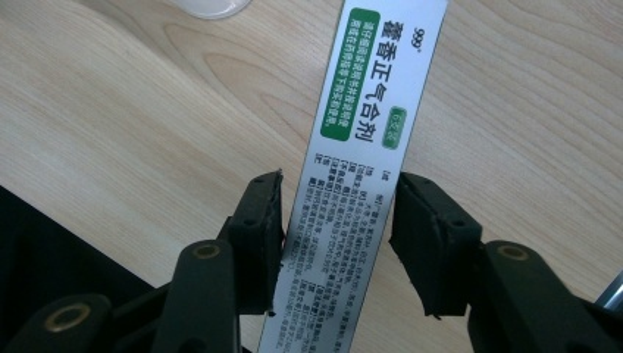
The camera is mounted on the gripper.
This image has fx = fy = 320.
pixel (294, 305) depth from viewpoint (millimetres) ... 90
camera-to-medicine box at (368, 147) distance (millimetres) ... 89
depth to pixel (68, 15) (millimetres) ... 180
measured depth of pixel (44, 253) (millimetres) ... 231
